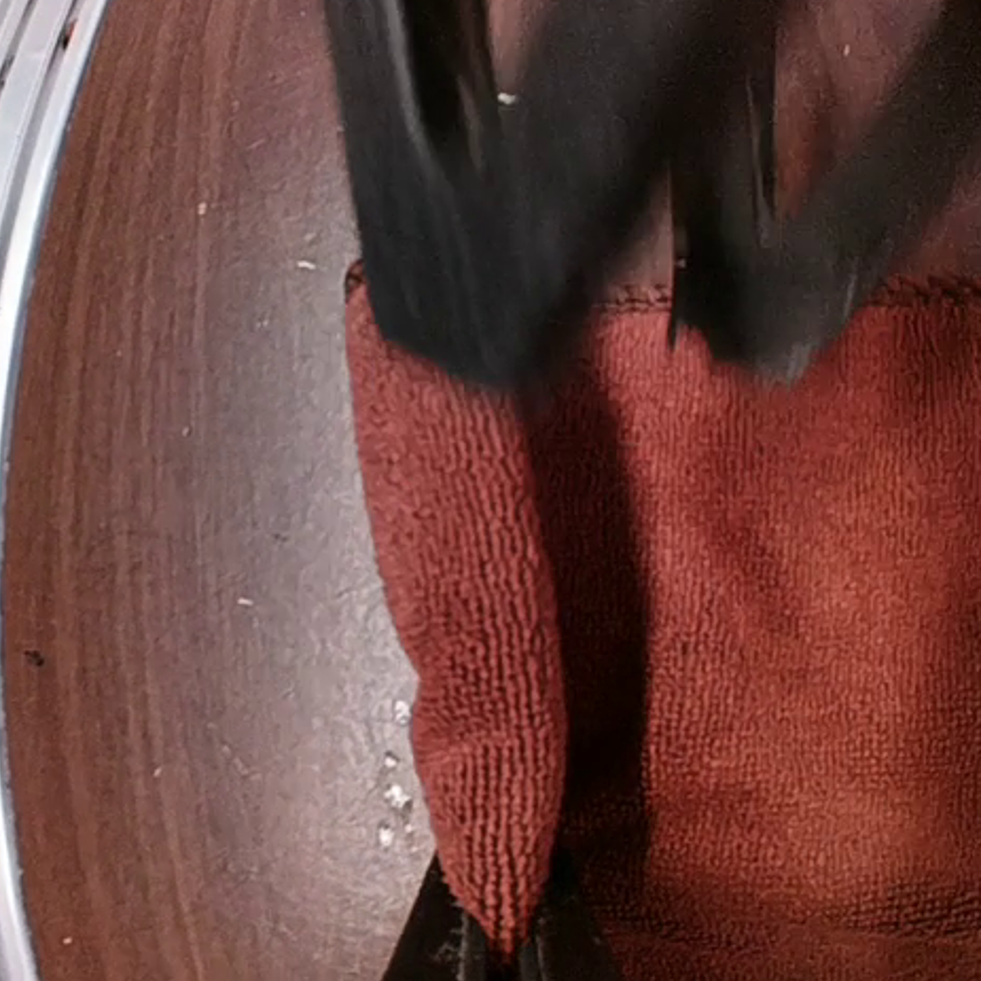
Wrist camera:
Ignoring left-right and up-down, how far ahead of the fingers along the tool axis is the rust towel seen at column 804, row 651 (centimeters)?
1.4 centimeters
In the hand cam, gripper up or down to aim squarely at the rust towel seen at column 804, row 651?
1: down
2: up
2
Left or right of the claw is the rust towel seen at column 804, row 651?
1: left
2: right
2
